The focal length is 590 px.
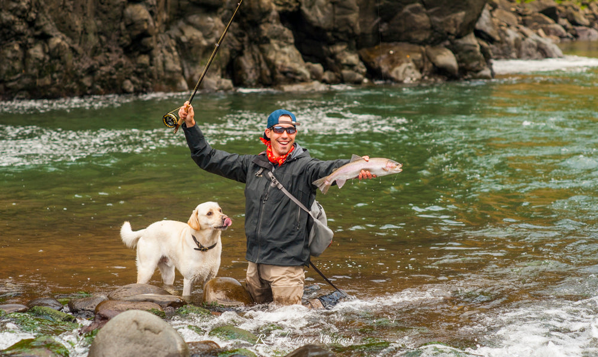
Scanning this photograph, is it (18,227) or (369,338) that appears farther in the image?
(18,227)

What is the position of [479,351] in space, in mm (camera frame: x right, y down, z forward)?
(1772, 1702, 5812)

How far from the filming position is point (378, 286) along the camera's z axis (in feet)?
26.4

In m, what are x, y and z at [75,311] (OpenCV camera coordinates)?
(-2.51, 1.50, 6.63)

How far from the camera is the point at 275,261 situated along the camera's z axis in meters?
6.37

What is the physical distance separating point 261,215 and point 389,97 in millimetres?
23810

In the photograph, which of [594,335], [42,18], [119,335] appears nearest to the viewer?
[119,335]

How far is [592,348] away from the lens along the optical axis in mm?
5840

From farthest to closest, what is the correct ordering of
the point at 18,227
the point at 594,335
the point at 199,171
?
the point at 199,171, the point at 18,227, the point at 594,335

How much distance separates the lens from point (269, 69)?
1278 inches

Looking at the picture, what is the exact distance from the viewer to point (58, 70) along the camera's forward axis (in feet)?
87.0

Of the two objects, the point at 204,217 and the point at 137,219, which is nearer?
the point at 204,217

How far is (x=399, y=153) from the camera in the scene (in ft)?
56.9

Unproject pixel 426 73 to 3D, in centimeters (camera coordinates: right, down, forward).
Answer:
(788, -655, 3669)

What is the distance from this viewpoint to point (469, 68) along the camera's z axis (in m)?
37.7

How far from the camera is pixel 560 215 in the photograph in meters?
11.2

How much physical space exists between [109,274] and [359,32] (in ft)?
99.4

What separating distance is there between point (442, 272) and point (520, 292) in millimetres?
1218

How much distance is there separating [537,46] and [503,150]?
36078 millimetres

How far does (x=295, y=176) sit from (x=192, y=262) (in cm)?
176

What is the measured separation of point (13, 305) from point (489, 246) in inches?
277

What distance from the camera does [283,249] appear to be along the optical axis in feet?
20.9

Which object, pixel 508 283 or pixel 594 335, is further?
pixel 508 283
